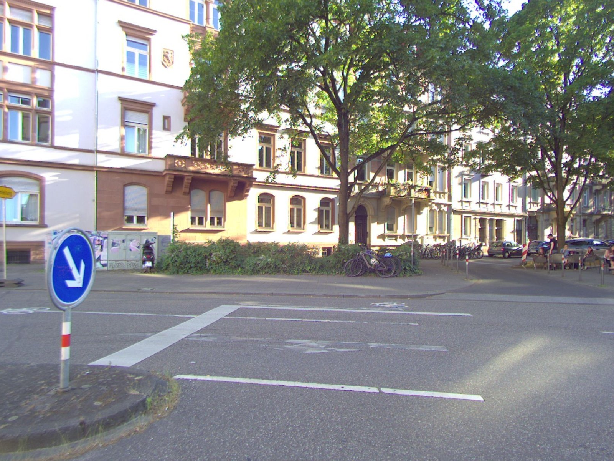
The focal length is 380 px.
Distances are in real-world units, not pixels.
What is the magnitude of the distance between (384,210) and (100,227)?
20.3 metres

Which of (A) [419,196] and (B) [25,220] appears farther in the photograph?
(A) [419,196]

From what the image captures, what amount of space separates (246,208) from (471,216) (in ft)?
75.4

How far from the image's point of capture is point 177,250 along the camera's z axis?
15.0 meters

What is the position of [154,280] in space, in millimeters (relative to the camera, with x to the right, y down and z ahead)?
(-5070, 1587, 12435)

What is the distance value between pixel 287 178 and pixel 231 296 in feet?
55.4

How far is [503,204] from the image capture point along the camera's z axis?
39.1 meters

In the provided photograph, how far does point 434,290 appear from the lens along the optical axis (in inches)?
435

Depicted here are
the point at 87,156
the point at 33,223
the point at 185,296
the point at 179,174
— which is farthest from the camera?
the point at 179,174

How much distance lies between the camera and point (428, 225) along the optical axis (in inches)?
1318

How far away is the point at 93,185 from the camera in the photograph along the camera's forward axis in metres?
19.5

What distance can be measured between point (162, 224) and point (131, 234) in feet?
16.1

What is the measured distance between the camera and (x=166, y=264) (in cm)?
1503

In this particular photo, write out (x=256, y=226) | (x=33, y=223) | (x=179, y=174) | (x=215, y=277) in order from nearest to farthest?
(x=215, y=277), (x=33, y=223), (x=179, y=174), (x=256, y=226)

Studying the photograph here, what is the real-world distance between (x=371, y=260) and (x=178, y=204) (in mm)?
12751

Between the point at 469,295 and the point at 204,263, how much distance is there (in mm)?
9646

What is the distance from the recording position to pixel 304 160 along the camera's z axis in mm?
26436

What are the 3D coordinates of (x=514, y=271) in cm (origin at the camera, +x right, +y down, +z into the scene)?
(928, 175, 1710)

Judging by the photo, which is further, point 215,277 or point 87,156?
point 87,156

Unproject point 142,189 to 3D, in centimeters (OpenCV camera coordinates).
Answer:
(-919, -219, 2087)

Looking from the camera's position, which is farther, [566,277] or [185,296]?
[566,277]

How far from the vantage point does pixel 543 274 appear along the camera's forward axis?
1605 cm

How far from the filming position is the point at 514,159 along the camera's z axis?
18069 millimetres
